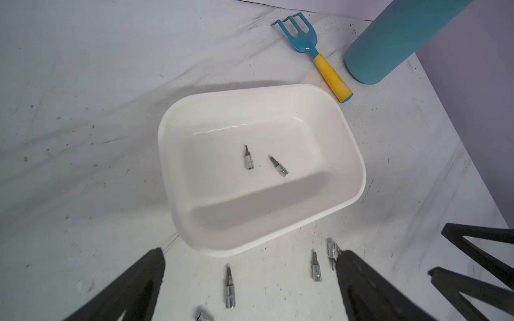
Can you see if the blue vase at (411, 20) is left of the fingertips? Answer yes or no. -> no
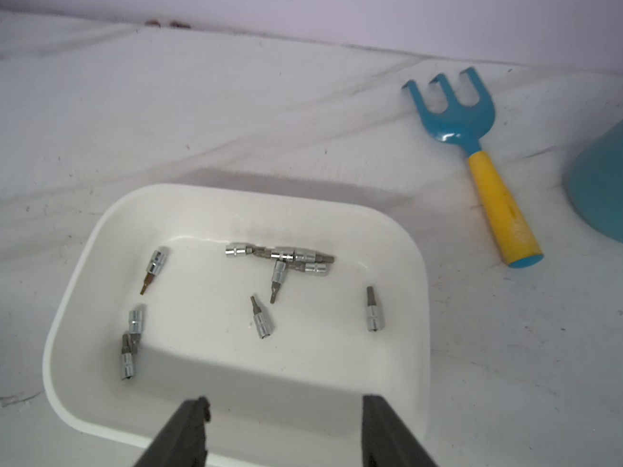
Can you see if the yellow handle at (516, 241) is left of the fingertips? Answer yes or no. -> no
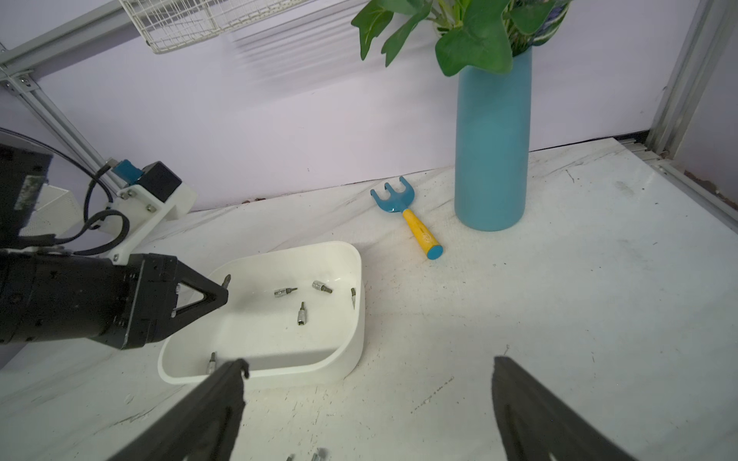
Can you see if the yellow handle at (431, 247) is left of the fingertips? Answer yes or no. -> no
